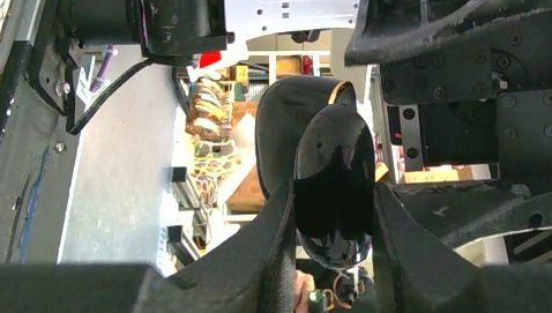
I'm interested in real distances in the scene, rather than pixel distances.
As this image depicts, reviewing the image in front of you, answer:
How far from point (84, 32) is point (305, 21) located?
215mm

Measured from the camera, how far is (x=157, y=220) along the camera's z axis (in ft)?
2.71

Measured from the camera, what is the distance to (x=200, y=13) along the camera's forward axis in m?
0.47

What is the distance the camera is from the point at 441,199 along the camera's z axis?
0.637 feet

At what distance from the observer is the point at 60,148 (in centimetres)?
49.0

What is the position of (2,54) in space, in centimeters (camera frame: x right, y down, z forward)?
(-21.0, -8.0, 41.2)

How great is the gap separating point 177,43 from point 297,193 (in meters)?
0.37

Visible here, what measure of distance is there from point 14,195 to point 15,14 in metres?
0.15

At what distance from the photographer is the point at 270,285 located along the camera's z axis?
8.3 cm

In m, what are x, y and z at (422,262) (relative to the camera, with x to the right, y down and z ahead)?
(0.025, 0.018, 0.082)

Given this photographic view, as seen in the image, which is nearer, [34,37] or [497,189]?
[497,189]

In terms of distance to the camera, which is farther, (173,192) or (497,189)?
(173,192)

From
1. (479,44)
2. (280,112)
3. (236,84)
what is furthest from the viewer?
(236,84)

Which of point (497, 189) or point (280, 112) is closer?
point (280, 112)

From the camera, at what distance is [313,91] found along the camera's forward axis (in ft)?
0.50

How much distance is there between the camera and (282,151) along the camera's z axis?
0.15 metres

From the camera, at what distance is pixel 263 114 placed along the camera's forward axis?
0.524 ft

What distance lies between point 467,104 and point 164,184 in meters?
0.70

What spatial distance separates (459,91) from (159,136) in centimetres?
69.2

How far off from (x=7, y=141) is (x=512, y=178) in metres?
0.37

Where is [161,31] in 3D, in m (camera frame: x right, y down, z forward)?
(-0.104, -0.116, 0.470)

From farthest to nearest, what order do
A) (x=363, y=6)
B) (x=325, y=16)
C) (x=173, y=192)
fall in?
(x=173, y=192) > (x=325, y=16) > (x=363, y=6)

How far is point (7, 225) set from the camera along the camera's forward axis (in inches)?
16.22
